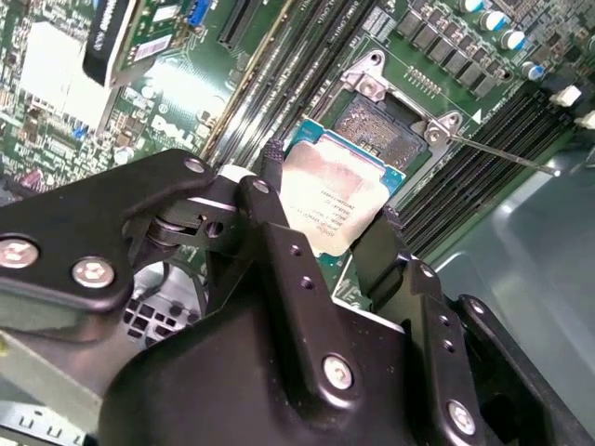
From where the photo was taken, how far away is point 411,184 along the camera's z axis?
0.736 ft

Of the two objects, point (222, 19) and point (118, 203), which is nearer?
point (118, 203)

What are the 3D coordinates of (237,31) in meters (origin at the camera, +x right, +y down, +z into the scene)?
(-0.029, -0.093, 0.180)

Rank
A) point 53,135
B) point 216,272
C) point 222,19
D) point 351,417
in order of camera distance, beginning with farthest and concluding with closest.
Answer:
point 53,135
point 222,19
point 216,272
point 351,417

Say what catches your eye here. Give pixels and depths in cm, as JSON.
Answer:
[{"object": "cpu", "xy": [346, 209], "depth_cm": 14.5}, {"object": "socket", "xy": [376, 125], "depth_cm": 20.6}]

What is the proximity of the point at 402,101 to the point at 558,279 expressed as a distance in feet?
0.385

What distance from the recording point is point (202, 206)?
0.100 meters

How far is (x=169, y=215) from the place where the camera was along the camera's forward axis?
0.323ft

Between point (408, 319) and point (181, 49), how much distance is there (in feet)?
0.572

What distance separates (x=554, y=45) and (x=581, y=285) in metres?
0.118

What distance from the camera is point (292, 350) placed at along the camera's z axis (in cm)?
6.3

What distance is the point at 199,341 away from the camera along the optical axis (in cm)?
6.3

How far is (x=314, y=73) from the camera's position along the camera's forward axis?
0.193m

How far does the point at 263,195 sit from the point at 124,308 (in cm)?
5.3

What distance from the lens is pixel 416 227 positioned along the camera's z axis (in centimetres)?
24.2

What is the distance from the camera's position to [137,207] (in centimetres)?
8.0

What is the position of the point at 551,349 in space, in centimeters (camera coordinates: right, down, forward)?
(11.3, 5.7, 16.1)

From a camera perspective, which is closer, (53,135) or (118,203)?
(118,203)
